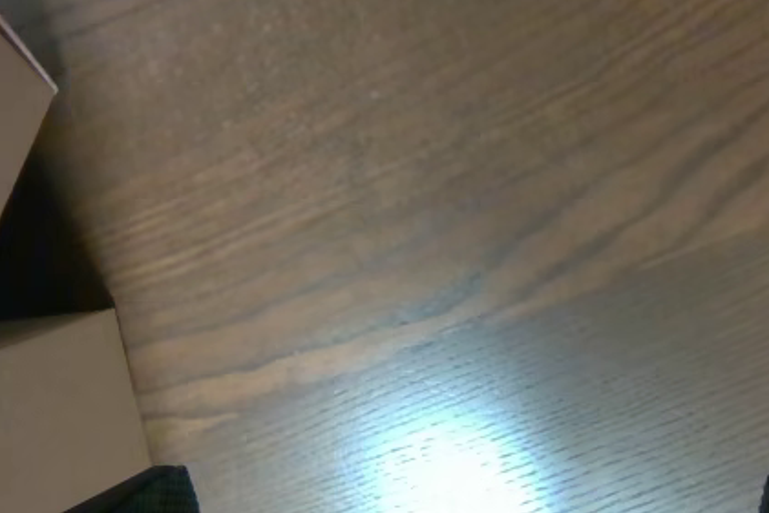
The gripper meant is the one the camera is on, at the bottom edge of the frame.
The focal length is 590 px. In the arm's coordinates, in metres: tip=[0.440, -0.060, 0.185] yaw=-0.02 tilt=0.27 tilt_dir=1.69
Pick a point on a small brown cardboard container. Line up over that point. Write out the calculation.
Small brown cardboard container: at (28, 386)
Where the gripper would land: (492, 299)
Offset right in the picture ≈ -0.185 m
Offset up in the picture ≈ -0.026 m
Picture right, in the arm's axes = (cos(yaw), sin(yaw)) = (cos(-0.02), sin(-0.02)) = (1.000, -0.020)
Picture up, in the arm's axes = (-sin(yaw), cos(yaw)) = (0.020, 1.000)
Move = offset right × picture right + offset up × picture up = -0.185 × (1.000, -0.020) + (-0.026) × (0.020, 1.000) = (-0.186, -0.022) m
New position = tip + move = (0.440, -0.060) + (-0.186, -0.022) = (0.254, -0.082) m
Length of the move = √((-0.186)² + (-0.022)²) = 0.187 m
Lined up to begin with (within 0.02 m)? 0.187 ≥ 0.02, so no
